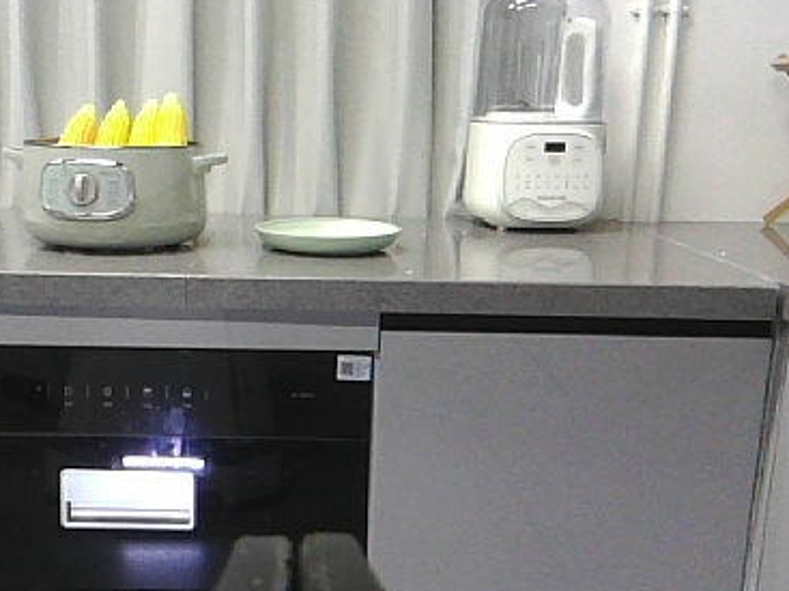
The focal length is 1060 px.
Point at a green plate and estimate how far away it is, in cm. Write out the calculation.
Pixel: (334, 237)
Edges: (261, 236), (396, 236)
Apparent span = 396 - 261 = 135 px
True span: about 17.8 cm
Depth = focal length * true span / apparent span = 1060 * 17.8 / 135 = 139.8 cm
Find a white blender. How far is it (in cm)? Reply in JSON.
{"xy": [536, 140], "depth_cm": 161.6}
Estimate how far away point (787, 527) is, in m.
1.241
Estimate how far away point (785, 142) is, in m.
1.834
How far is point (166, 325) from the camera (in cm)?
125.6
